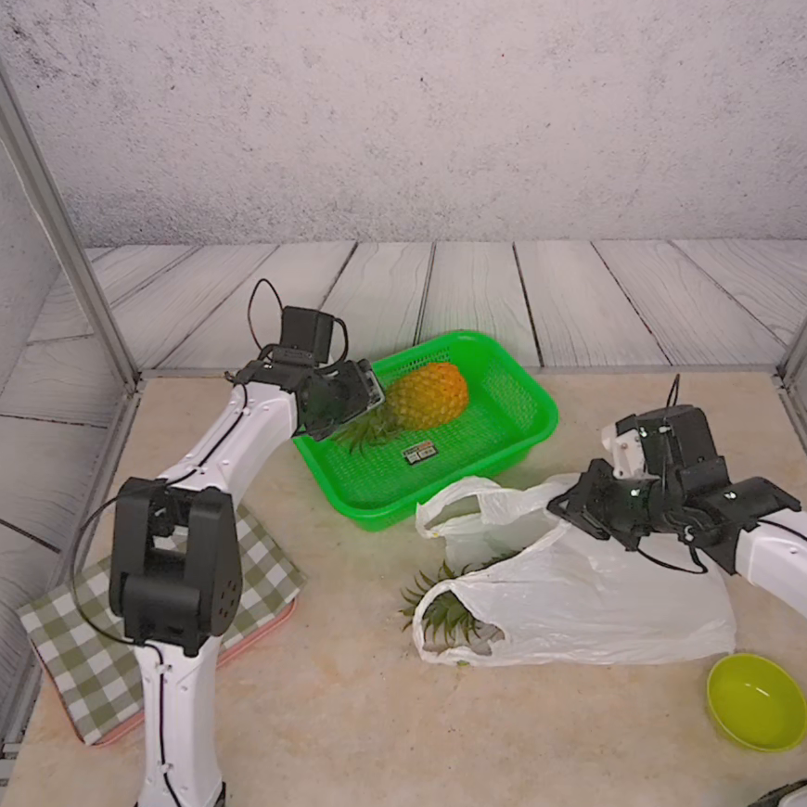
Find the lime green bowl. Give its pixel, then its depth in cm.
(756, 703), 85.4 cm
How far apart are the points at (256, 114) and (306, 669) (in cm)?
73.0
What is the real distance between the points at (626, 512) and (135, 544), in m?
0.471
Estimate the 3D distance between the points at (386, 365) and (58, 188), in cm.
53.7
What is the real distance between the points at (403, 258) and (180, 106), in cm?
37.9
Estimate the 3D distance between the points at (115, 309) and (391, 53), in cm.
62.1
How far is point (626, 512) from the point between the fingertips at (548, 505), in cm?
13.2
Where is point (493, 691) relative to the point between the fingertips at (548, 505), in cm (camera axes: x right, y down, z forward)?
-6.2, 23.7, 3.4
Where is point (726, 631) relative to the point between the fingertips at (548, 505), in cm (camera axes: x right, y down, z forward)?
22.5, 15.8, 2.4
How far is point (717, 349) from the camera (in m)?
1.245
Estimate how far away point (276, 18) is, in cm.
84.2
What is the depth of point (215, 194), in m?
1.019
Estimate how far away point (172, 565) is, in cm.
55.8
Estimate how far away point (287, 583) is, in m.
0.955
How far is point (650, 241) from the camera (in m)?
1.086
